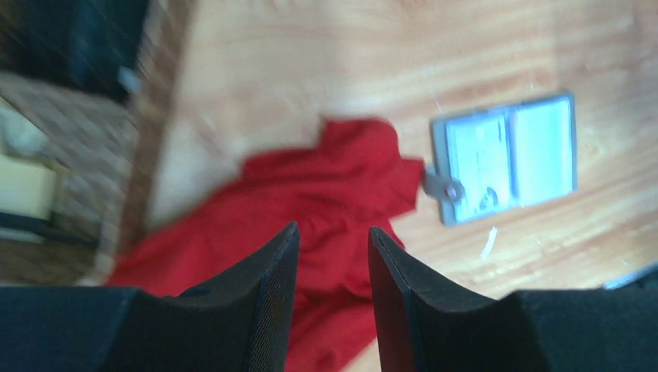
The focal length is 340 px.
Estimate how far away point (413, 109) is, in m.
0.299
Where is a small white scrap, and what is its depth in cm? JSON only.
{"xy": [494, 230], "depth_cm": 34.8}
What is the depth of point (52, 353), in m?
0.030
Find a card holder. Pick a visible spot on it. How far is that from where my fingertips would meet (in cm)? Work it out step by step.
Where the fingertips would meet: at (333, 231), depth: about 14.9 cm
Card holder: at (506, 159), depth: about 32.0 cm
Forward = object depth - fingertip depth = 32.0 - 14.9 = 17.1 cm
Right of the fingertips: about 16.5 cm
Down from the fingertips: about -4.8 cm
Distance = sqrt(forward^2 + right^2 + down^2) = sqrt(17.1^2 + 16.5^2 + (-4.8)^2) = 24.2 cm
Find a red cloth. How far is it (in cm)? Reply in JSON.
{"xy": [339, 186], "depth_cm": 25.4}
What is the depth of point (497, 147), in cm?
31.6
